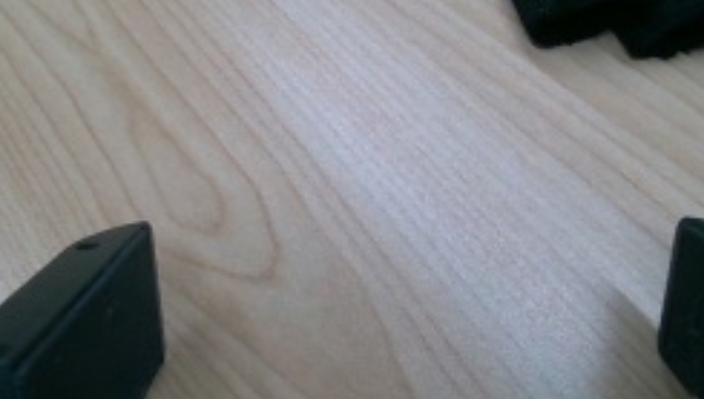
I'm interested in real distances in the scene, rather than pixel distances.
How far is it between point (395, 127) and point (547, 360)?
5.2 centimetres

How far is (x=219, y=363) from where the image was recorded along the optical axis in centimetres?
10.0

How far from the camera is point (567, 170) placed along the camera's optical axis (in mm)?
118

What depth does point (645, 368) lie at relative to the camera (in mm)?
99

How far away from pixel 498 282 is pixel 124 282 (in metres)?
0.06

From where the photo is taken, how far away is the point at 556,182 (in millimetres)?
117

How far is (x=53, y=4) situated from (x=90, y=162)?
1.79 inches

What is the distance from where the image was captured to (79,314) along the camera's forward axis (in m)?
0.07

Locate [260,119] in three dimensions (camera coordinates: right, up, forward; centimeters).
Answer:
(-1.8, 1.6, 12.4)

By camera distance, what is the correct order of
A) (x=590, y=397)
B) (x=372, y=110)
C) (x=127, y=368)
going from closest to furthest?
(x=127, y=368)
(x=590, y=397)
(x=372, y=110)

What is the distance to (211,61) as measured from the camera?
131 millimetres

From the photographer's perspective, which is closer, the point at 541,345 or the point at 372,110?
the point at 541,345

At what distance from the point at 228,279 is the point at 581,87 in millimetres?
80

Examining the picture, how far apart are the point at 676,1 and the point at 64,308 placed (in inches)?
4.81

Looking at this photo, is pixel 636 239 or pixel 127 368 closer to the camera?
pixel 127 368

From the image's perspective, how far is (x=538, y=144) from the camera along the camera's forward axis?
0.396ft

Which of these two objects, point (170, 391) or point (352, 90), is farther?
point (352, 90)

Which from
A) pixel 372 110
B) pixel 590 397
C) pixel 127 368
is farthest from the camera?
pixel 372 110

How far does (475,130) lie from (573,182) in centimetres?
2.1

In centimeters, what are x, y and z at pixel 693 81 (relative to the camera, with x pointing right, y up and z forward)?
(7.0, 2.4, 12.8)

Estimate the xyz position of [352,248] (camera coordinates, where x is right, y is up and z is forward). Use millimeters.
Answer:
(0, -9, 110)

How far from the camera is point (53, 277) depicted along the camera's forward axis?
0.07 meters

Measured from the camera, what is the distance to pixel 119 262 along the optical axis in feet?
0.24
